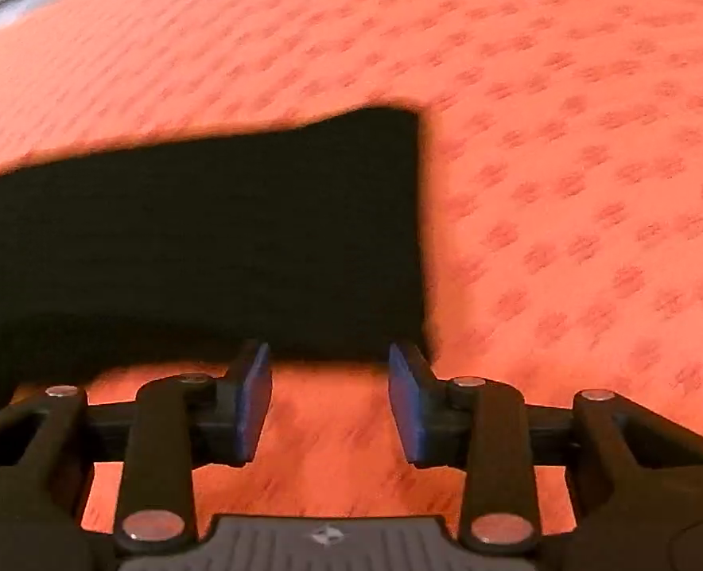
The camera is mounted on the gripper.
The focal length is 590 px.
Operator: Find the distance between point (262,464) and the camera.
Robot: 21 centimetres
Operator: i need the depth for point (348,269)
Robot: 22 centimetres
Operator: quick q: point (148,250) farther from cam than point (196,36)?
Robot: no
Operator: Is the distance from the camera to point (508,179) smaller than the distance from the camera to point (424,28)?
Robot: yes
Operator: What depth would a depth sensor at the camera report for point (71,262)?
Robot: 26 centimetres
